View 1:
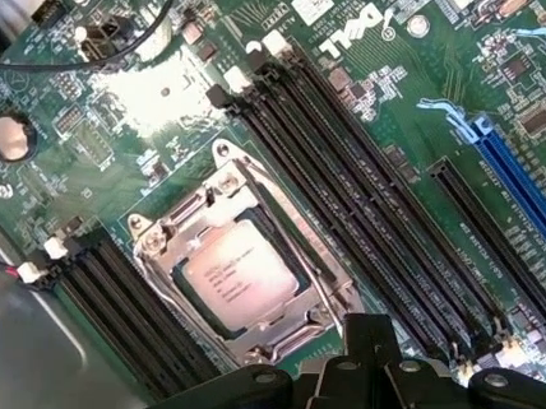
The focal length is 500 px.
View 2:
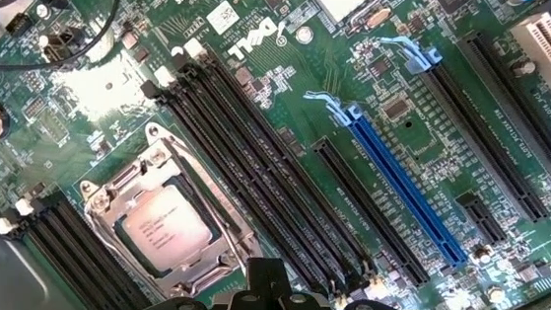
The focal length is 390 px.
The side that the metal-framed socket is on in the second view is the left.
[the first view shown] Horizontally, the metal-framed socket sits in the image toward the left.
